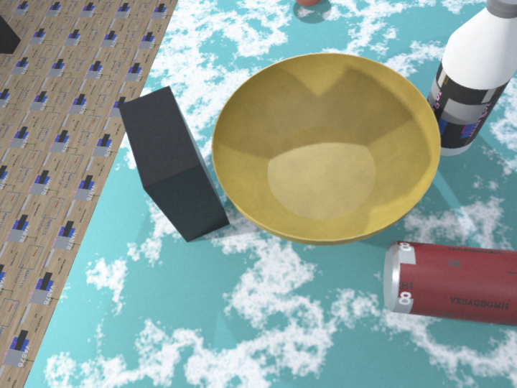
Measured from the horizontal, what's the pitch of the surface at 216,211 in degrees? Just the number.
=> 90
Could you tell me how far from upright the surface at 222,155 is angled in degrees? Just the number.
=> 23
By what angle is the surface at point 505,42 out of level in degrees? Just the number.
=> 63
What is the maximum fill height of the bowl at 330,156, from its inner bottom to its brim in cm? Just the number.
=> 7.1
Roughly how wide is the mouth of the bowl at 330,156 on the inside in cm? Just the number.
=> 22.5
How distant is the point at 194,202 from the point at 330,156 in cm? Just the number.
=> 18.0
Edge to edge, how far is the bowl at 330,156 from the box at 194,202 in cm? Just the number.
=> 0.7
